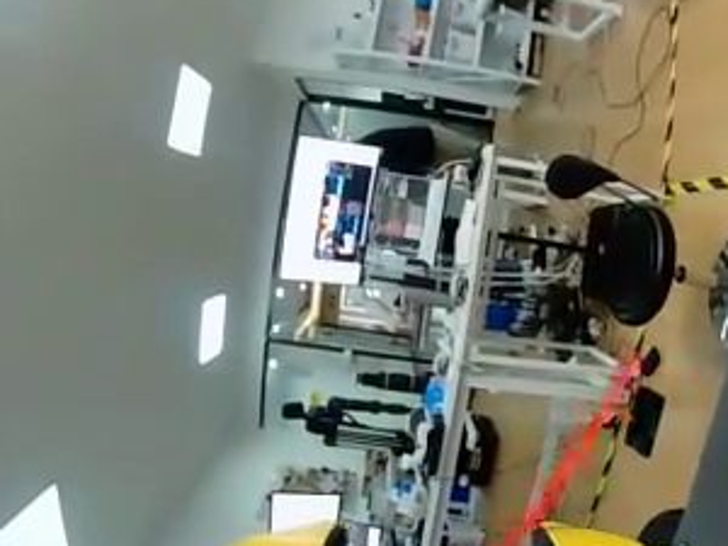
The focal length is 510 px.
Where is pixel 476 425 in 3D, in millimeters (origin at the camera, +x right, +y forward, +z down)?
(932, 4098, 1286)

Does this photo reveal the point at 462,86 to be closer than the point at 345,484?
Yes

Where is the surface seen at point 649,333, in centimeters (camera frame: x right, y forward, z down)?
(110.0, 175.8, 22.7)

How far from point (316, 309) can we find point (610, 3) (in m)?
4.468

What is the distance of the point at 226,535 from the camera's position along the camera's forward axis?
382.9cm

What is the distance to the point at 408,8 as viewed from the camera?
416.9cm

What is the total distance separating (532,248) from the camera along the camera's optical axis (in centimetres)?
308.0

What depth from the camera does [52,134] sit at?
2.006 meters

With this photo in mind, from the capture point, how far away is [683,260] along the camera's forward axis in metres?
1.576

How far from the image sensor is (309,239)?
2.190 m

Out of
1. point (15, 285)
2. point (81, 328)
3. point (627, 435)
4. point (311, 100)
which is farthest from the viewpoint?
point (311, 100)

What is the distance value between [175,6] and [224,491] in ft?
13.612

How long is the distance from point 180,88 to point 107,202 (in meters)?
1.041

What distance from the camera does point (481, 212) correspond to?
1.732 meters

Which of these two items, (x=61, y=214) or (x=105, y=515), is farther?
(x=105, y=515)

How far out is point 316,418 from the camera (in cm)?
406.4

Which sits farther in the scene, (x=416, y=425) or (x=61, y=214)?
(x=61, y=214)

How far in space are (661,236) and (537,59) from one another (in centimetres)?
349.5

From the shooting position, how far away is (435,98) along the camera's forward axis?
563.3 cm

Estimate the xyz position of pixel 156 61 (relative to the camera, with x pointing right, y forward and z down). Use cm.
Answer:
(-131.6, 280.5, -130.2)

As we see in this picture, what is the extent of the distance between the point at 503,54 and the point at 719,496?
177.08 inches

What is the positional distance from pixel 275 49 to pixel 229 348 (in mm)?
3030

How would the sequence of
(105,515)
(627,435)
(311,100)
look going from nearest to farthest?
(627,435), (105,515), (311,100)
